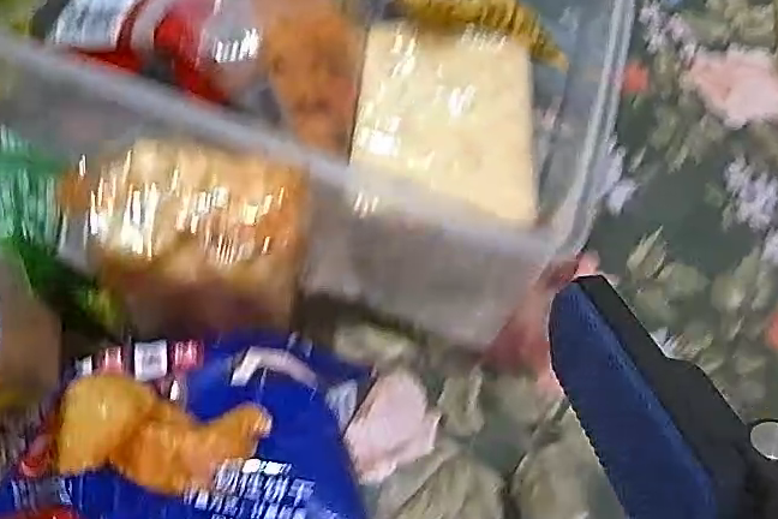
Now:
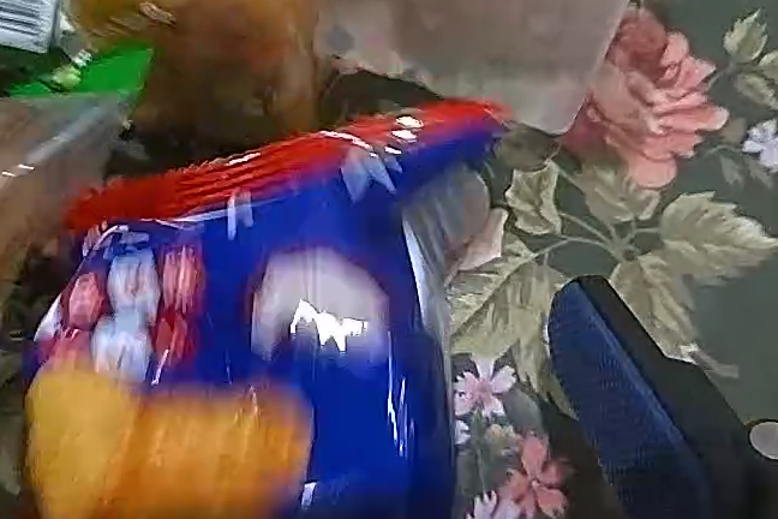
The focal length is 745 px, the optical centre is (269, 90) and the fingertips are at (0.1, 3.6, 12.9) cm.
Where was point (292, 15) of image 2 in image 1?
[281, 297]
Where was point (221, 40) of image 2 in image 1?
[223, 308]
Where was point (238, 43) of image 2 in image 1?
[237, 312]
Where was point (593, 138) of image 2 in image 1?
[511, 352]
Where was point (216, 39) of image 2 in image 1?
[219, 307]
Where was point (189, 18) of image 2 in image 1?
[199, 294]
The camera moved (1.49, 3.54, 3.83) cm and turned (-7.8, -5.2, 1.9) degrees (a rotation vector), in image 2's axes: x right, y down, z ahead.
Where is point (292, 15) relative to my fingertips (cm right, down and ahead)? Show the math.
In image 1: (281, 297)
Lens distortion: small
Corrected for the turn = (281, 297) rotated by (7.8, 5.2, -1.9) degrees = (353, 190)
Shift in y = 190 − 15 = 175 px
Pixels from centre = 190 − 90 = 100 px
Depth = (focal length × move down − pixels from centre × move ahead) / shift = (745 × 3.54 − 100 × 3.83) / 175 = (2637.3 − 383) / 175 = 2254.3 / 175 = 12.9 cm
Right of the camera = (x − centre x) × depth / focal length = (292 − 269) × 12.9 / 745 = 0.4 cm
Down from the camera = (y − centre y) × depth / focal length = (15 − 90) × 12.9 / 745 = -1.3 cm
From the fingertips = (right, down, depth) − fingertips = (0.4, -1.3, 12.9) − (0.1, 3.6, 12.9) = (0.3, -4.9, 0.0) cm
Is that point where the fingertips would close? no
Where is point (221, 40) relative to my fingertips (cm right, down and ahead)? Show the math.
In image 1: (223, 308)
Lens distortion: small
Corrected for the turn = (223, 308) rotated by (7.8, 5.2, -1.9) degrees = (297, 202)
Shift in y = 202 − 40 = 162 px
Pixels from centre = 202 − 90 = 112 px
Depth = (focal length × move down − pixels from centre × move ahead) / shift = (745 × 3.54 − 112 × 3.83) / 162 = (2637.3 − 428.96) / 162 = 2208.34 / 162 = 13.6 cm
Right of the camera = (x − centre x) × depth / focal length = (221 − 269) × 13.6 / 745 = -0.9 cm
Down from the camera = (y − centre y) × depth / focal length = (40 − 90) × 13.6 / 745 = -0.9 cm
From the fingertips = (right, down, depth) − fingertips = (-0.9, -0.9, 13.6) − (0.1, 3.6, 12.9) = (-1.0, -4.5, 0.7) cm
Is that point where the fingertips would close? no
